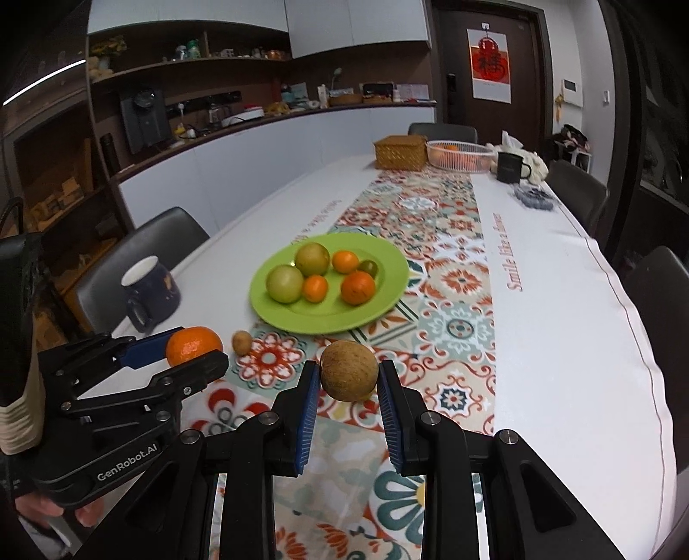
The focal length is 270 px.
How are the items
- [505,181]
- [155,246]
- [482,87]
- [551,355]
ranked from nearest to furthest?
1. [551,355]
2. [155,246]
3. [505,181]
4. [482,87]

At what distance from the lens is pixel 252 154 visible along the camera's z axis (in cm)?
122.9

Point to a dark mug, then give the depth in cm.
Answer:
(152, 294), 32.4 cm

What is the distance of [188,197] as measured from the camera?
94.1 centimetres

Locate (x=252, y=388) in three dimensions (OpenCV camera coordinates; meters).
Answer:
(-0.101, 0.097, 0.255)

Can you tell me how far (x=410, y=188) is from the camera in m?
0.656

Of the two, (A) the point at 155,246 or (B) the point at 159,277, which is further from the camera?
(A) the point at 155,246

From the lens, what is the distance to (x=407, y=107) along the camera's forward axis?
147.4cm

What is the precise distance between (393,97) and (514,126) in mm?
1051

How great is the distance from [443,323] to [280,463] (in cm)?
26.7

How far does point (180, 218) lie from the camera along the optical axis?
54.4cm

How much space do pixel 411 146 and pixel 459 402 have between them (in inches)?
31.21

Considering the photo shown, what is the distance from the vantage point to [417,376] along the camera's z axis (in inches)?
9.73

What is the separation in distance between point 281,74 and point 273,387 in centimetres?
256.1

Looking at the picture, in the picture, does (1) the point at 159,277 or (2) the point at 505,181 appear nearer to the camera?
(1) the point at 159,277

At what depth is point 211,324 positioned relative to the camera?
0.340 metres

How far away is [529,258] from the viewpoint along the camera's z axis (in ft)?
1.220

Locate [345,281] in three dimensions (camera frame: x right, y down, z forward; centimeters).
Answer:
(-0.4, -1.9, 31.8)
